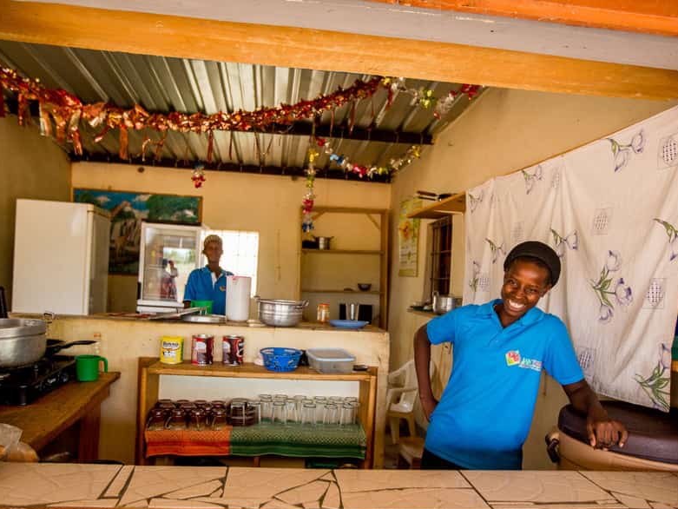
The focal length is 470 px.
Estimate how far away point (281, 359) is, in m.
2.75
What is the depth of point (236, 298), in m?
3.11
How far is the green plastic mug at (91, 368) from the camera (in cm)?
269.1
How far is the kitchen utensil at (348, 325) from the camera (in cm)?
312.5
